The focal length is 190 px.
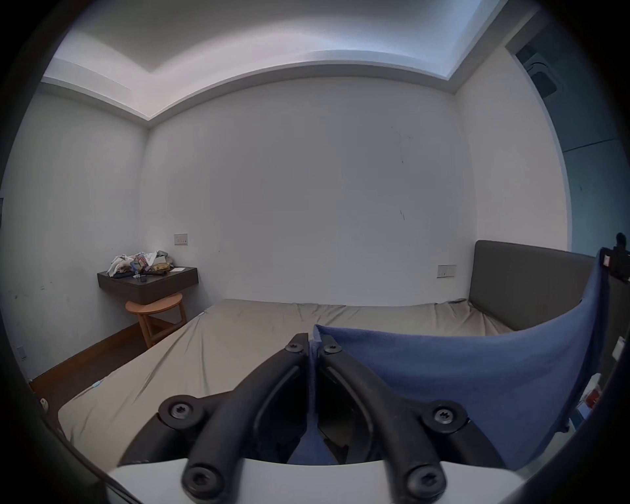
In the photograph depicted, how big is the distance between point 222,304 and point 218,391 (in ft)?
2.846

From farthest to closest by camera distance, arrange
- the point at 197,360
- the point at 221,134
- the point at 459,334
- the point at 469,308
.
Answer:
the point at 221,134
the point at 469,308
the point at 459,334
the point at 197,360

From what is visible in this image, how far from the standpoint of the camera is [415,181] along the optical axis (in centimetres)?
113.6

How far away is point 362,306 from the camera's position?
126.4 cm

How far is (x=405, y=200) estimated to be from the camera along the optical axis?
3.814ft

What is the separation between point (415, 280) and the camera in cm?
121.5

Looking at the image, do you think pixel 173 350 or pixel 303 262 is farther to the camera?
pixel 303 262

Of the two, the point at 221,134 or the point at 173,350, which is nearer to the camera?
the point at 173,350

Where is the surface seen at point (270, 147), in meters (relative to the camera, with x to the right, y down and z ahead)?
(-0.331, -0.772, 1.207)

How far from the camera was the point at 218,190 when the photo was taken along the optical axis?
128.3 centimetres

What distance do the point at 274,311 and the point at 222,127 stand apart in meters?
1.537

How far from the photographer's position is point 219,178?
50.00 inches

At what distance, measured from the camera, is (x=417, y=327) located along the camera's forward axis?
90.9cm

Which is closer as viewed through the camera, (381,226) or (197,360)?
(197,360)

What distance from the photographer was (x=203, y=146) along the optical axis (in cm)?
124.9

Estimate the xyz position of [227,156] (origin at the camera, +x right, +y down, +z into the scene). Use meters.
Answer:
(-0.695, -0.763, 1.243)

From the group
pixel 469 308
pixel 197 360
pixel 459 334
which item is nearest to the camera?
pixel 197 360

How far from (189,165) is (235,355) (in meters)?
1.550

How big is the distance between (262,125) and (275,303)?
136.5 centimetres

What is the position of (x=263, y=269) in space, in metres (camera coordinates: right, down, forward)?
(-0.373, 0.118, 1.319)

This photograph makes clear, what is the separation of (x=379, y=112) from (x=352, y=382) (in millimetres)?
1584

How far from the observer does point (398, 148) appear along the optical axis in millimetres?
1119

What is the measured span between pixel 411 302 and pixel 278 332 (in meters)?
0.957
